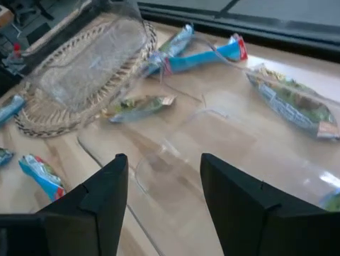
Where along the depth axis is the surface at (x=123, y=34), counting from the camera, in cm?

54.5 centimeters

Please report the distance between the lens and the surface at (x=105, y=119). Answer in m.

0.390 meters

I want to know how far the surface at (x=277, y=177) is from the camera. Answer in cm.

24.5 centimeters

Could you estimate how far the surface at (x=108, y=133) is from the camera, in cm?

36.9 centimeters

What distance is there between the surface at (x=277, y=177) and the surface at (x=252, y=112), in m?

0.089 meters

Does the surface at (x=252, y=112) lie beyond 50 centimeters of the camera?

no

